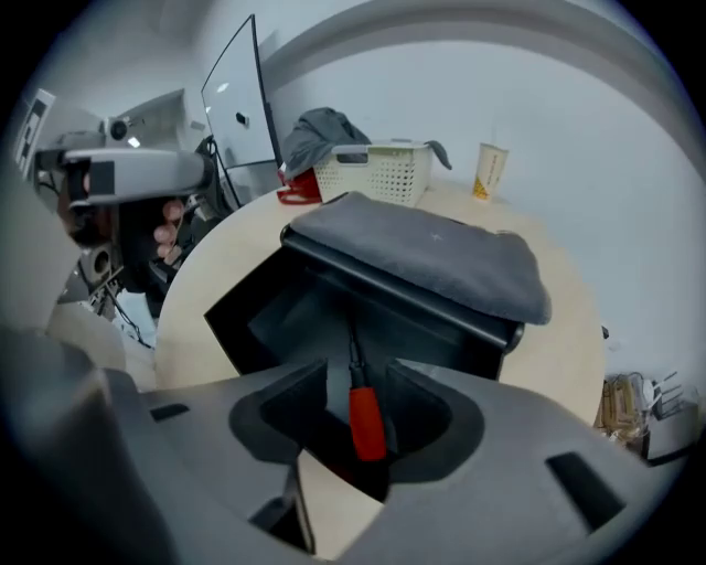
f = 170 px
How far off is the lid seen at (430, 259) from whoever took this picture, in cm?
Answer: 12.6 cm
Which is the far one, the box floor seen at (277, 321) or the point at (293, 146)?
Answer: The point at (293, 146)
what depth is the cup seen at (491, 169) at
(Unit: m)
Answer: 0.321 m
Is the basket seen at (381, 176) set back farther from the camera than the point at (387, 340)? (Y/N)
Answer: Y
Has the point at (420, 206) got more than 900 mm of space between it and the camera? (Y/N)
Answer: N
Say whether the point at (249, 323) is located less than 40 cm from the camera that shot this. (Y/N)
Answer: Y
